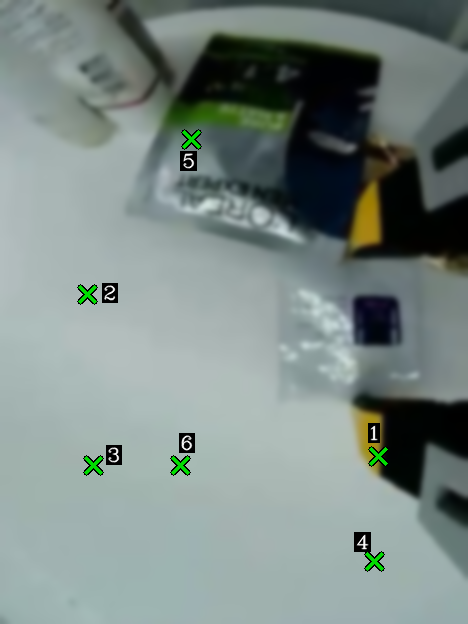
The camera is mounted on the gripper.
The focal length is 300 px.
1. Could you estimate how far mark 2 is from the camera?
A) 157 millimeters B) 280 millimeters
A
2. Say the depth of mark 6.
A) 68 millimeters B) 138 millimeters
B
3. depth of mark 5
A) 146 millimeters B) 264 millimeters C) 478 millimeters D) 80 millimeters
A
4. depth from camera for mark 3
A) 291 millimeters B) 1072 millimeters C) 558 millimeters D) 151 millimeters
D
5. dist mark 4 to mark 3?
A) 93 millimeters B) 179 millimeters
B
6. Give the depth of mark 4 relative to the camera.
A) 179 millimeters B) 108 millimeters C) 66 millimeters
B
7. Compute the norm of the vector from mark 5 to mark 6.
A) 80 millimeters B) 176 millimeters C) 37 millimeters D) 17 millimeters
B
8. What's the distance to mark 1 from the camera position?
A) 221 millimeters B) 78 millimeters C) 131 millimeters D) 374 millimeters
B
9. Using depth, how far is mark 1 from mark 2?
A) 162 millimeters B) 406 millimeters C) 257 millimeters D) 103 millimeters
A
